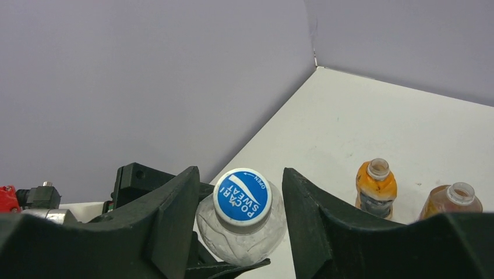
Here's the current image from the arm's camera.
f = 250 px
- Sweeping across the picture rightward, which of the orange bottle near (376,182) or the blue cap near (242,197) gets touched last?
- The orange bottle
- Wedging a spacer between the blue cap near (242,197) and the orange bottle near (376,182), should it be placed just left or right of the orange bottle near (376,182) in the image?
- Left
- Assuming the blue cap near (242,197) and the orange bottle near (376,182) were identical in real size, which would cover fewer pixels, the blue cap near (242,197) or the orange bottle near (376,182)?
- The orange bottle
